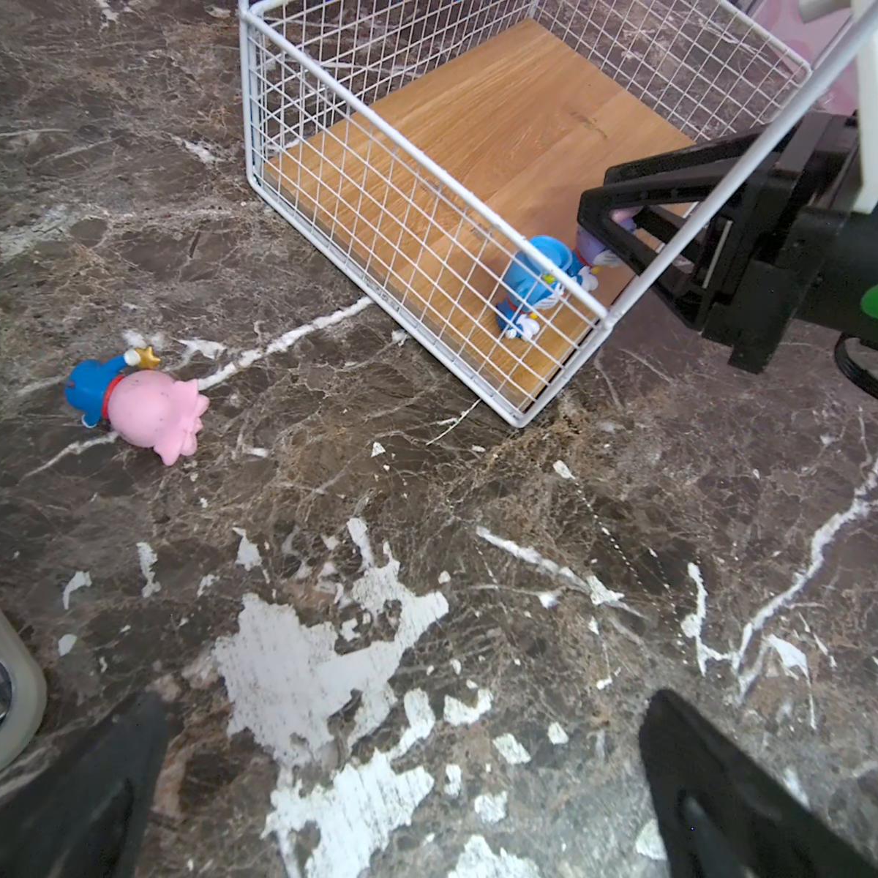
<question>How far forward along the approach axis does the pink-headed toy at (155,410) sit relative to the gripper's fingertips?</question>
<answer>Close to 111 millimetres.</answer>
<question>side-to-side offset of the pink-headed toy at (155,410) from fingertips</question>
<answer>Approximately 95 millimetres left.</answer>
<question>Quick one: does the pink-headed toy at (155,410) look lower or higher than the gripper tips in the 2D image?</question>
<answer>In the 2D image, the pink-headed toy at (155,410) appears higher than the gripper tips.</answer>
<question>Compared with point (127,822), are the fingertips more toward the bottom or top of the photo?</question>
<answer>The fingertips are closer to the top edge than point (127,822).</answer>
